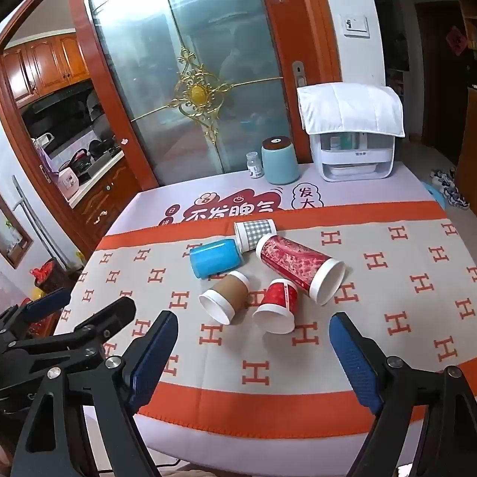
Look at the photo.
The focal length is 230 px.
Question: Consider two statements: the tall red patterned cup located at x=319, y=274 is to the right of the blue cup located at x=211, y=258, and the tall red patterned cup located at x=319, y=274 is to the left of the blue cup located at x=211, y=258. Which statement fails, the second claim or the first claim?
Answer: The second claim

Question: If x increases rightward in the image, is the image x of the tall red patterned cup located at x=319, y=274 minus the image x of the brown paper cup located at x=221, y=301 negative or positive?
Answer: Positive

